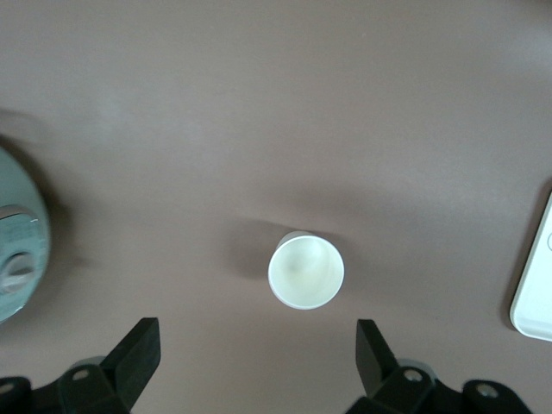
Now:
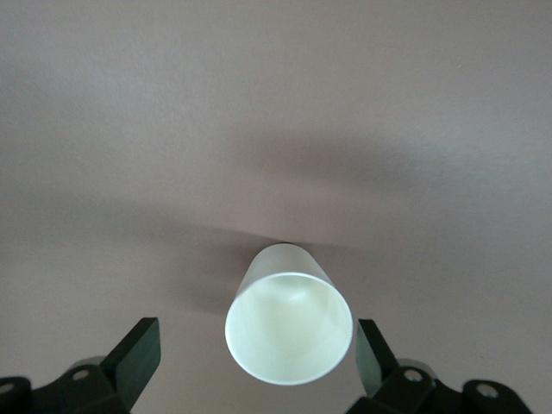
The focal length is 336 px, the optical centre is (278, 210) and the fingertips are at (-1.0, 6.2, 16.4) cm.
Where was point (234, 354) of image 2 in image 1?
[272, 288]
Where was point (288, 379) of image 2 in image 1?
[304, 304]
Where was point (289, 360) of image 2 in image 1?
[305, 296]
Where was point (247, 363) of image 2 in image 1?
[279, 293]
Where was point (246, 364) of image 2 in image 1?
[279, 293]
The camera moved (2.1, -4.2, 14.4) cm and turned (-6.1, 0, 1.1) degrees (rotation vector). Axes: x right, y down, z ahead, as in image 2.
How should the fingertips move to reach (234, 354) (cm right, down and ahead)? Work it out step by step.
Match in image 1: (272, 288)
Lens distortion: small
Corrected for the turn = (272, 288) rotated by (6.1, 0, -1.1) degrees = (273, 251)
Disparity in y = 251 − 354 = -103 px
Pixels from centre = 251 − 210 = 41 px
Depth = (focal length × move down − pixels from centre × move ahead) ÷ disparity = (336 × (-4.2) − 41 × 14.4) ÷ (-103) = (-1411.2 − 590.4) ÷ (-103) = -2001.6 ÷ (-103) = 19.4 cm
Right of the camera = (x − centre x) × depth ÷ focal length = (234 − 278) × 19.4 ÷ 336 = -2.5 cm
Down from the camera = (y − centre y) × depth ÷ focal length = (354 − 210) × 19.4 ÷ 336 = 8.3 cm
From the fingertips = (right, down, depth) − fingertips = (-2.5, 8.3, 19.4) − (-1.0, 6.2, 16.4) = (-1.5, 2.1, 3.0) cm
Is that point where the fingertips would close? no
